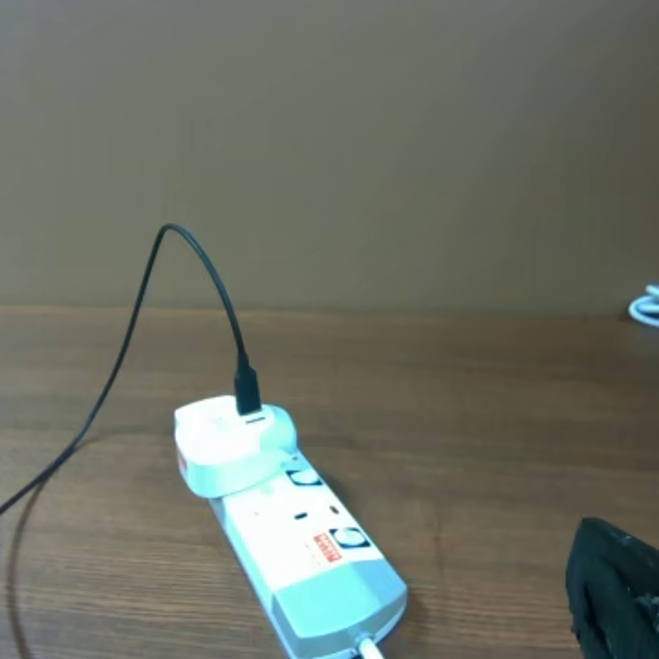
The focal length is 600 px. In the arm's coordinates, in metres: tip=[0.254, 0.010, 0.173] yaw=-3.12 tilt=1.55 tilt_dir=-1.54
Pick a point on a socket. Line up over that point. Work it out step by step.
Socket: at (308, 539)
Where the gripper would land: below the picture
Offset right in the picture ≈ 0.011 m
Offset up in the picture ≈ 0.163 m
Picture right, in the arm's axes = (cos(yaw), sin(yaw)) = (cos(-3.12), sin(-3.12)) = (-1.000, -0.022)
Picture up, in the arm's axes = (-sin(yaw), cos(yaw)) = (0.022, -1.000)
Move = offset right × picture right + offset up × picture up = 0.011 × (-1.000, -0.022) + 0.163 × (0.022, -1.000) = (-0.007, -0.163) m
New position = tip + move = (0.254, 0.010) + (-0.007, -0.163) = (0.247, -0.153) m
Length of the move = √((-0.007)² + (-0.163)²) = 0.163 m
Already lined up (within 0.02 m)? 0.163 ≥ 0.02, so no
